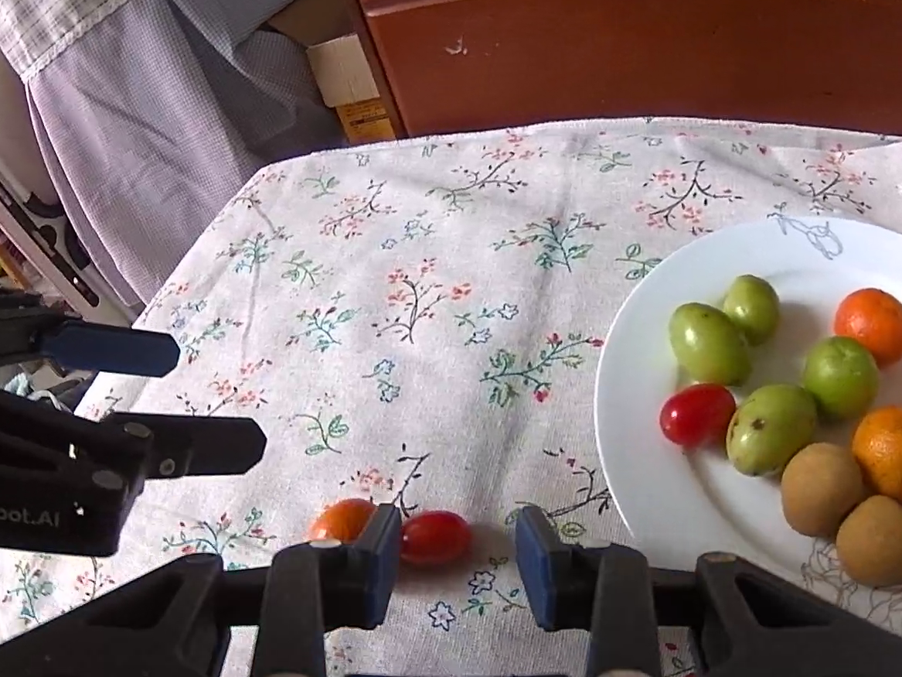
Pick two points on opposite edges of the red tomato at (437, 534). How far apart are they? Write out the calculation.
True span ≈ 2.0 cm
Edges: (437, 511), (437, 568)
Apparent span = 568 - 511 = 57 px
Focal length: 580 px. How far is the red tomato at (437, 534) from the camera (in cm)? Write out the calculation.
Distance from the camera = focal length × true span / apparent span = 580 × 2.0 / 57 = 20.4 cm
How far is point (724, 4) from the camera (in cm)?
24.2
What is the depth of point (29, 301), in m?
0.179
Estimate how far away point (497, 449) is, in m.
0.221
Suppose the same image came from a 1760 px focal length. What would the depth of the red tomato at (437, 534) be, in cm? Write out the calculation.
Distance from the camera = focal length × true span / apparent span = 1760 × 2.0 / 57 = 61.8 cm
